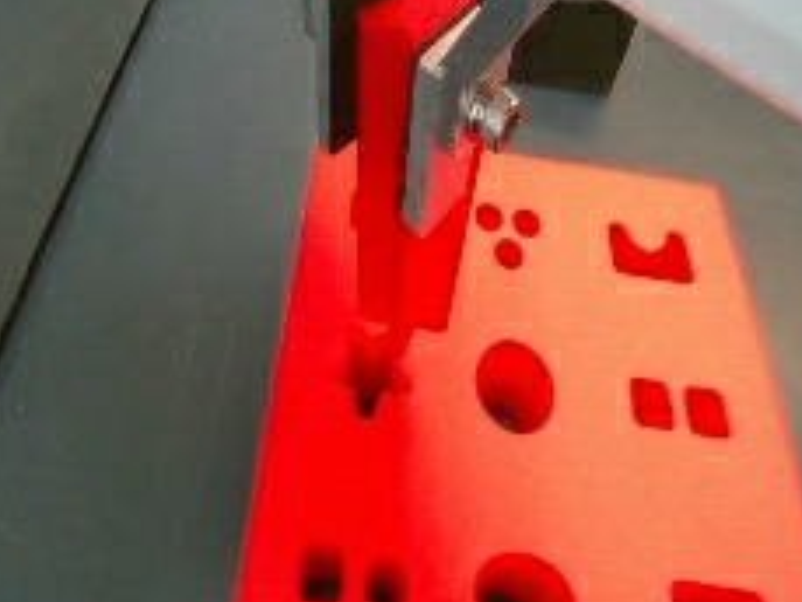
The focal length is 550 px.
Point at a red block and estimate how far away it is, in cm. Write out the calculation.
Pixel: (579, 491)
Opposite edges: (267, 432), (786, 432)
Size in the image = 786 - 267 = 519 px
True size: about 22.9 cm
Depth = focal length * true size / size in the image = 550 * 22.9 / 519 = 24.3 cm
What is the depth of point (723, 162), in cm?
38.8
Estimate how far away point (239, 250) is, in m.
0.338
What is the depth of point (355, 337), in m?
0.262
